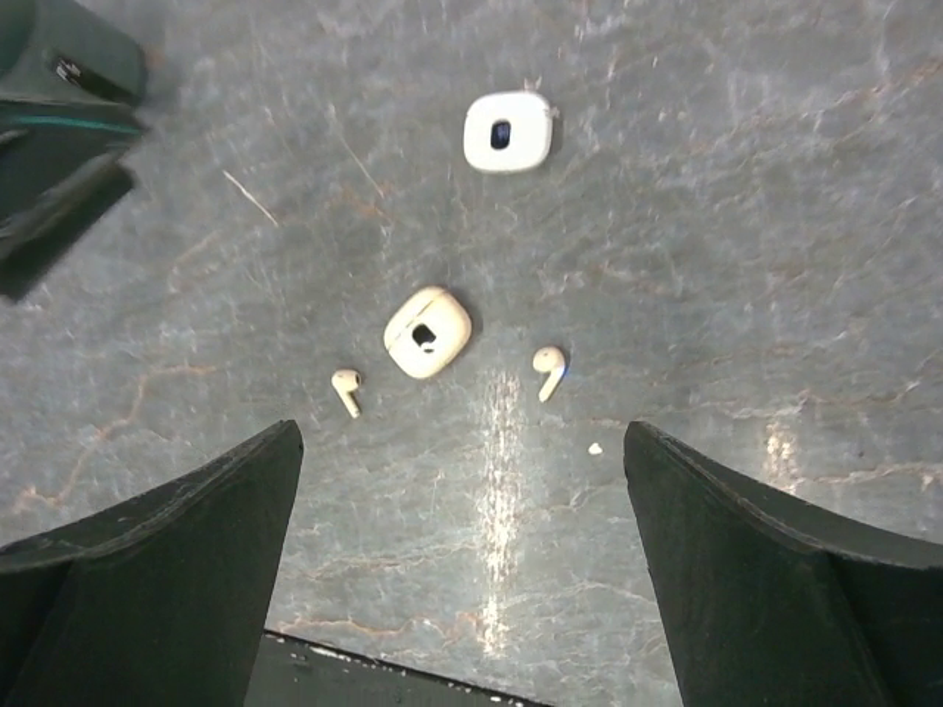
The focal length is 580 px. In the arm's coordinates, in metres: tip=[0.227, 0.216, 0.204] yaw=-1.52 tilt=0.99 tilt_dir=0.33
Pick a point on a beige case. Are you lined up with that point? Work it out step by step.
Beige case: at (430, 327)
Spot straight below the gripper: (594, 411)
Gap right in the picture ≈ -0.091 m
Gap up in the picture ≈ 0.050 m
Picture right, in the arm's axes = (cos(yaw), sin(yaw)) = (cos(-1.52), sin(-1.52)) = (0.051, -0.999)
Picture up, in the arm's axes = (-sin(yaw), cos(yaw)) = (0.999, 0.051)
Move = gap right × picture right + gap up × picture up = -0.091 × (0.051, -0.999) + 0.050 × (0.999, 0.051) = (0.045, 0.093) m
Target = tip + move = (0.227, 0.216) + (0.045, 0.093) = (0.272, 0.309) m
Distance to move = √(0.045² + 0.093²) = 0.103 m
Lined up (within 0.02 m)? 0.103 ≥ 0.02, so no
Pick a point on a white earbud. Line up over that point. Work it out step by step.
White earbud: at (548, 360)
Spot straight below the gripper: (594, 411)
Gap right in the picture ≈ -0.024 m
Gap up in the picture ≈ 0.029 m
Picture right, in the arm's axes = (cos(yaw), sin(yaw)) = (cos(-1.52), sin(-1.52)) = (0.051, -0.999)
Picture up, in the arm's axes = (-sin(yaw), cos(yaw)) = (0.999, 0.051)
Move = gap right × picture right + gap up × picture up = -0.024 × (0.051, -0.999) + 0.029 × (0.999, 0.051) = (0.028, 0.025) m
Target = tip + move = (0.227, 0.216) + (0.028, 0.025) = (0.255, 0.241) m
Distance to move = √(0.028² + 0.025²) = 0.038 m
Already lined up (within 0.02 m)? 0.038 ≥ 0.02, so no
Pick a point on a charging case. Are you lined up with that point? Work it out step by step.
Charging case: at (509, 125)
Spot straight below the gripper: (594, 411)
Gap right in the picture ≈ -0.041 m
Gap up in the picture ≈ 0.165 m
Picture right, in the arm's axes = (cos(yaw), sin(yaw)) = (cos(-1.52), sin(-1.52)) = (0.051, -0.999)
Picture up, in the arm's axes = (-sin(yaw), cos(yaw)) = (0.999, 0.051)
Move = gap right × picture right + gap up × picture up = -0.041 × (0.051, -0.999) + 0.165 × (0.999, 0.051) = (0.163, 0.049) m
Target = tip + move = (0.227, 0.216) + (0.163, 0.049) = (0.390, 0.265) m
Distance to move = √(0.163² + 0.049²) = 0.170 m
Lined up (within 0.02 m)? 0.170 ≥ 0.02, so no
